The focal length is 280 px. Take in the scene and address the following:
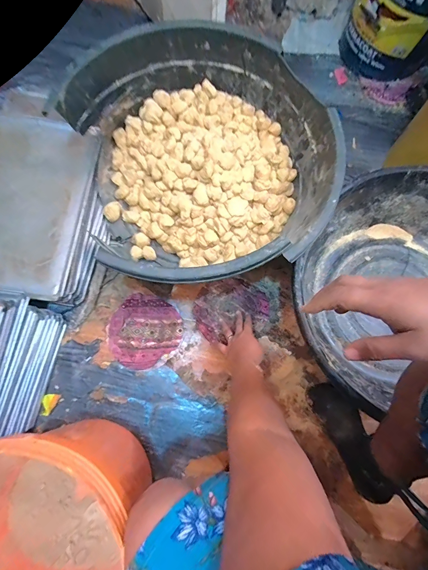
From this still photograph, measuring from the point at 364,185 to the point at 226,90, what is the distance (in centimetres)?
44.6

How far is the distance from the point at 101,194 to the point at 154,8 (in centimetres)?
62.2

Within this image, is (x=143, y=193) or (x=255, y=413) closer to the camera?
(x=255, y=413)

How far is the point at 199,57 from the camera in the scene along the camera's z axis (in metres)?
0.704

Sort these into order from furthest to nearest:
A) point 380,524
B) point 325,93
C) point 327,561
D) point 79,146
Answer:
point 325,93
point 79,146
point 380,524
point 327,561

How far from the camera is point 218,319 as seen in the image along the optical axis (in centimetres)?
69.2

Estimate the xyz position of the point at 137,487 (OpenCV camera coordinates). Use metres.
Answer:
(-0.120, 0.318, 0.441)

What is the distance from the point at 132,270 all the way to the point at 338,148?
0.470 meters

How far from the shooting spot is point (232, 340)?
2.256ft

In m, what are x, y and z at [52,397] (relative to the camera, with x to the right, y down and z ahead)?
(-0.354, 0.248, 0.618)

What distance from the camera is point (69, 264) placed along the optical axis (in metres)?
0.638

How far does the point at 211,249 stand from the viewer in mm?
687

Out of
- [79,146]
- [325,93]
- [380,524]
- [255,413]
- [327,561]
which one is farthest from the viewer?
[325,93]

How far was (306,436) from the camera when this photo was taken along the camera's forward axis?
2.132ft

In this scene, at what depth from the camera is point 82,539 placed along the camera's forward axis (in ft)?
1.814

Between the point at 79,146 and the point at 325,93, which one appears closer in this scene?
the point at 79,146

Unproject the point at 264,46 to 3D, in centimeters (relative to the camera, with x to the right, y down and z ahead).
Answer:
(11.5, -54.0, 63.5)

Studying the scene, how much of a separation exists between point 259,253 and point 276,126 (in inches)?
16.75

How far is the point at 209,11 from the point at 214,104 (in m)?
0.205

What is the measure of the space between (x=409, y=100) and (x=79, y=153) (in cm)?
98.1

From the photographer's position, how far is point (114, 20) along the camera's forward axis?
871mm

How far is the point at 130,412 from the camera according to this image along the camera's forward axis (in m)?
0.631

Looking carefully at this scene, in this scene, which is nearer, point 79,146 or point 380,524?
point 380,524
